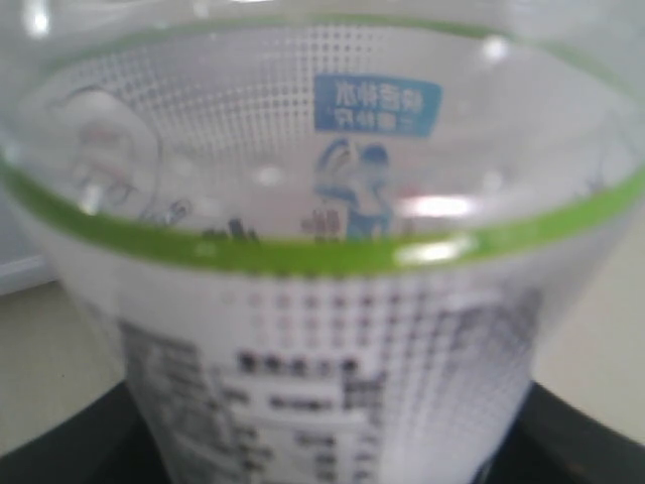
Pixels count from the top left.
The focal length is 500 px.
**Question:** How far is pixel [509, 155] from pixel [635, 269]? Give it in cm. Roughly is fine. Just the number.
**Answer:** 10

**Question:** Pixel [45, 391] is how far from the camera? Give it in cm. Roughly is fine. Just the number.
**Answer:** 17

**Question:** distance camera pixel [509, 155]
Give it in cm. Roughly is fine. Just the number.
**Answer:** 32

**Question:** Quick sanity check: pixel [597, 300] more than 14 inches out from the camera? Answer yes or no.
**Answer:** no

